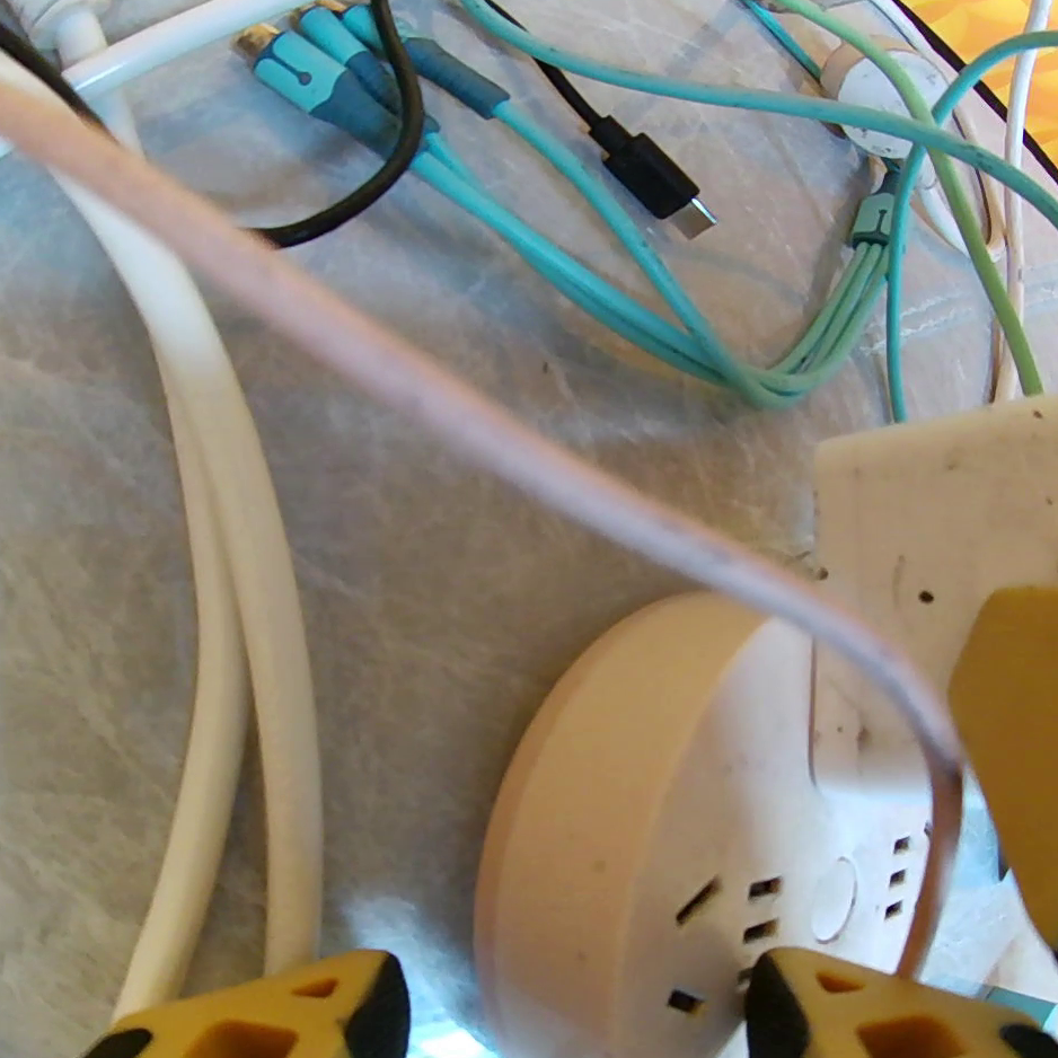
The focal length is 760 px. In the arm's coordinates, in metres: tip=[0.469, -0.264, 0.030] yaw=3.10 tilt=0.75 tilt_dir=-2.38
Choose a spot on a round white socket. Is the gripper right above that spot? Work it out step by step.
Round white socket: pixel (663, 840)
Where the gripper would land: (517, 944)
Error right in the picture ≈ 0.009 m
Error up in the picture ≈ 0.017 m
Picture right, in the arm's axes = (cos(yaw), sin(yaw)) = (cos(3.10), sin(3.10)) = (-0.999, 0.042)
Picture up, in the arm's axes = (-sin(yaw), cos(yaw)) = (-0.042, -0.999)
Move = error right * picture right + error up * picture up = 0.009 * (-0.999, 0.042) + 0.017 * (-0.042, -0.999) = (-0.010, -0.017) m
Target = tip + move = (0.469, -0.264) + (-0.010, -0.017) = (0.459, -0.281) m
Length of the move = sqrt((-0.010)^2 + (-0.017)^2) = 0.01972 m
Lined up (within 0.02 m)? 0.01972 < 0.02, so yes
